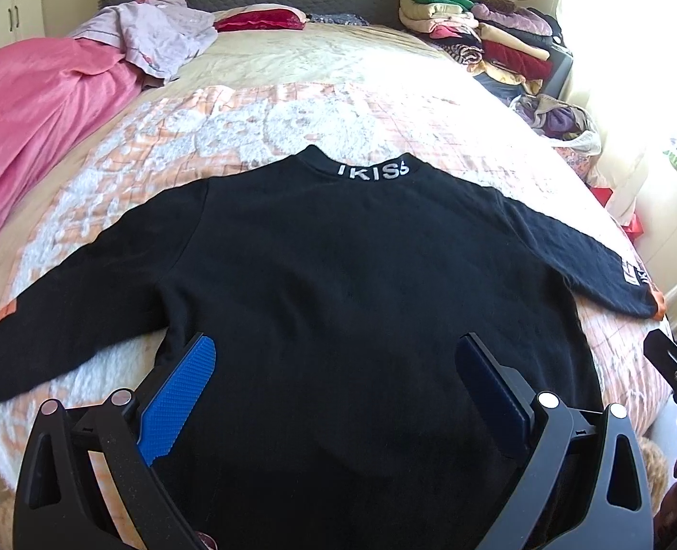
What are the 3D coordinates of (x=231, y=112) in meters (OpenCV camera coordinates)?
(-0.182, -0.276, 0.427)

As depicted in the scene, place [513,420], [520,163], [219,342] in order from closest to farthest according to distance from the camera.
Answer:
[513,420], [219,342], [520,163]

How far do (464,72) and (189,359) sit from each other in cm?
119.8

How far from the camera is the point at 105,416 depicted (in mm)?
55

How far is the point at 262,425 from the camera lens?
0.543 ft

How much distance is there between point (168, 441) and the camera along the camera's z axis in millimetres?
69

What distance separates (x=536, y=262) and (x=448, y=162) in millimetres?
209

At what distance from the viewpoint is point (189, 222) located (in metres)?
0.259

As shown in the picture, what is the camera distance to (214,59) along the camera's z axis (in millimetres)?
675

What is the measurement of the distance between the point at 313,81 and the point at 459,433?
2.234 feet

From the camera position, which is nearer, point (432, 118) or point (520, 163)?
point (520, 163)

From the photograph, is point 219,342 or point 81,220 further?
point 81,220

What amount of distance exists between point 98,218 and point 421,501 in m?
0.423

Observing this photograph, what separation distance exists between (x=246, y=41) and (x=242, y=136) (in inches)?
33.67

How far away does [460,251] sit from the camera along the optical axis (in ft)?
0.941

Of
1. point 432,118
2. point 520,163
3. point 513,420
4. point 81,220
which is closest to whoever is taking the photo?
point 513,420

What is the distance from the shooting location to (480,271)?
0.274m

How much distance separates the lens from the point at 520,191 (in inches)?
15.27

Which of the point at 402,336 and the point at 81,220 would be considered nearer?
the point at 402,336

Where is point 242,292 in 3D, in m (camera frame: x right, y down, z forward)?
(-0.077, 0.014, 0.229)

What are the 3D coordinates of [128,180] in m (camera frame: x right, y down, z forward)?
(-0.287, -0.124, 0.312)

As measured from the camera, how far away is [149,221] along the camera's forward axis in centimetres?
24.7

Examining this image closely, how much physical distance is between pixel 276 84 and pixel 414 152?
0.349 metres
